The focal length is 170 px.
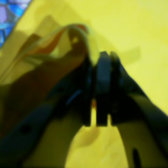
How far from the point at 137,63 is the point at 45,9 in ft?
0.332

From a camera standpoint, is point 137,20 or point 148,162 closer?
point 148,162

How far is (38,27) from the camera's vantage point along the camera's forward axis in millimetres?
125

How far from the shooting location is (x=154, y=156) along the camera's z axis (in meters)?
0.063

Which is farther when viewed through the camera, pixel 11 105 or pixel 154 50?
pixel 154 50

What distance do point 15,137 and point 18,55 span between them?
7.0cm

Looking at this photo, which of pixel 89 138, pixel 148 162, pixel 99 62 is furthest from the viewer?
pixel 89 138

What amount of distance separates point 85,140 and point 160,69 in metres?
0.114

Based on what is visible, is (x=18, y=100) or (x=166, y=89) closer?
(x=18, y=100)

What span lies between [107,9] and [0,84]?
10.7 centimetres

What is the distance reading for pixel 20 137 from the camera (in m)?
0.064

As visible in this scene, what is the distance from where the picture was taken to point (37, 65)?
0.119 m

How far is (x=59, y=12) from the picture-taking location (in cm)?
13.0

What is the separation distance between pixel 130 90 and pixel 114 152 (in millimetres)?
96

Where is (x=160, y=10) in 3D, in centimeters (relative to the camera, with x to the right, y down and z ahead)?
(8.6, -8.2, 18.4)

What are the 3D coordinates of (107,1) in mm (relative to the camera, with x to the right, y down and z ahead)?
(21, -74, 151)

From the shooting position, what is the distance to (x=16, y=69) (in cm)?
11.7

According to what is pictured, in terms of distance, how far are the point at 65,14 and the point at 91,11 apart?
2.5cm

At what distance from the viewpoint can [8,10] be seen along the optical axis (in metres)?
0.116

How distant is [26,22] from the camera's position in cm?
12.1

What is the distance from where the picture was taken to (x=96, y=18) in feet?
0.484

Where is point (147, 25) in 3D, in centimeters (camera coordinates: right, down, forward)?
(6.7, -6.2, 17.7)

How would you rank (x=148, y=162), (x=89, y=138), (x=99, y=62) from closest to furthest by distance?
1. (x=148, y=162)
2. (x=99, y=62)
3. (x=89, y=138)
